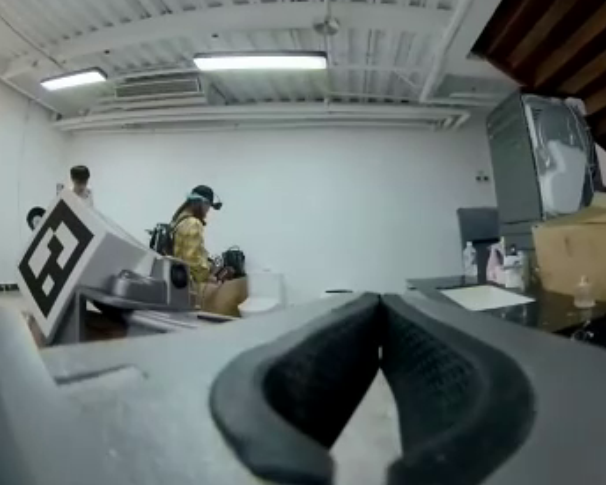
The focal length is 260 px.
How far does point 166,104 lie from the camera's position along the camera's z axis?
3007mm

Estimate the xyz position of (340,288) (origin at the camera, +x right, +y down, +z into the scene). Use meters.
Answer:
(0.418, 0.532, 3.138)

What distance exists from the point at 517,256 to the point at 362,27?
6.527ft

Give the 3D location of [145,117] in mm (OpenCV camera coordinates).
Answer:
(-2164, -1467, 3190)

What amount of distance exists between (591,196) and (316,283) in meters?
2.744

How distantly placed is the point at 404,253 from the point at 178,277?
10.110 ft

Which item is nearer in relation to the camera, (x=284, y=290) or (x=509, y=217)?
(x=509, y=217)

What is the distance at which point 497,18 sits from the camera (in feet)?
4.027

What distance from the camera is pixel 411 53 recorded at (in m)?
2.017

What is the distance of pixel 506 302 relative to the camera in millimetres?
845

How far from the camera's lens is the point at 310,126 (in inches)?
126.28

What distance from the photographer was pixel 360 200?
10.173 feet

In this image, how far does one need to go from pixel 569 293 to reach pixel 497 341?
114.1 centimetres

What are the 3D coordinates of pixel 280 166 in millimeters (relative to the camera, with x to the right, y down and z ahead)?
(-296, -916, 3272)

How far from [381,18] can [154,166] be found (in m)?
3.439

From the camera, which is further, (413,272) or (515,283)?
(413,272)

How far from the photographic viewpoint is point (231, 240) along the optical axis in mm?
3359

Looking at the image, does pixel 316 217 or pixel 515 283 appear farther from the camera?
pixel 316 217

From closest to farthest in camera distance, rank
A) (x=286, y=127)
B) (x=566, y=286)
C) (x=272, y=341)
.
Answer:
(x=272, y=341) → (x=566, y=286) → (x=286, y=127)

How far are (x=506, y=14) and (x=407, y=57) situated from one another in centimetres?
109.6

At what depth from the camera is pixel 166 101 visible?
294.4cm

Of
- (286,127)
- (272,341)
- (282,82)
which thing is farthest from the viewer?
(286,127)

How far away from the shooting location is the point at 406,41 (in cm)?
185.4
